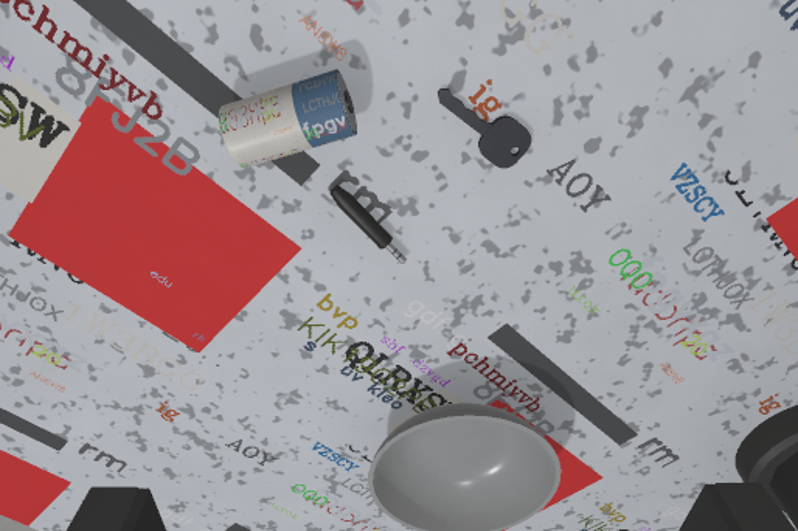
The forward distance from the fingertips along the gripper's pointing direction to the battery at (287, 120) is 14.8cm.
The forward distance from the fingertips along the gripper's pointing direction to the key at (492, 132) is 16.7cm.
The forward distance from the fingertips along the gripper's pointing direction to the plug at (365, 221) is 16.4cm.
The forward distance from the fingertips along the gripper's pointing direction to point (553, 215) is 16.9cm.
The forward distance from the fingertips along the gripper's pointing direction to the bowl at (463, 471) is 16.3cm.
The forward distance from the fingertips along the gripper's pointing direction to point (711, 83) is 16.9cm.
